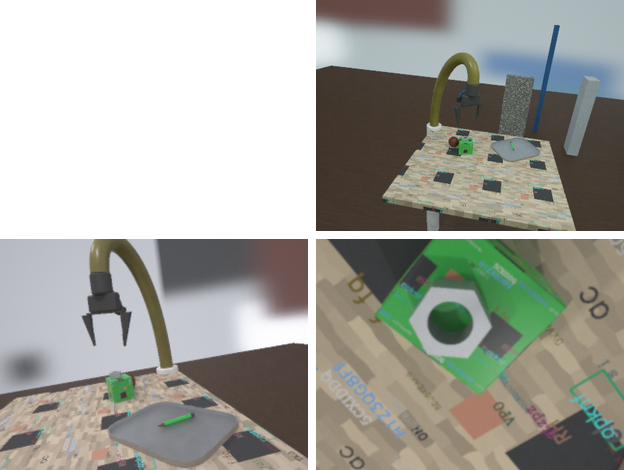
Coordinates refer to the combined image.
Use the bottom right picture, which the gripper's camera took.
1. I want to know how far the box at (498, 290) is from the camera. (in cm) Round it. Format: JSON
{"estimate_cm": 19}
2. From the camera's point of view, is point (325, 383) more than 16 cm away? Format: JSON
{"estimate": true}
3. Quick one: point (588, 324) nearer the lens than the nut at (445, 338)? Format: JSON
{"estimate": false}
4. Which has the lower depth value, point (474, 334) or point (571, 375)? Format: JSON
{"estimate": "point (474, 334)"}
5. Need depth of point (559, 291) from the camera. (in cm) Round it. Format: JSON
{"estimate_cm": 26}
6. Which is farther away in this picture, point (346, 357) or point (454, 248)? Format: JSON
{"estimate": "point (346, 357)"}
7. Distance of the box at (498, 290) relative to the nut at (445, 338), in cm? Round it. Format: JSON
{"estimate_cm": 3}
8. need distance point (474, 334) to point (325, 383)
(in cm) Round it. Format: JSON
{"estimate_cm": 15}
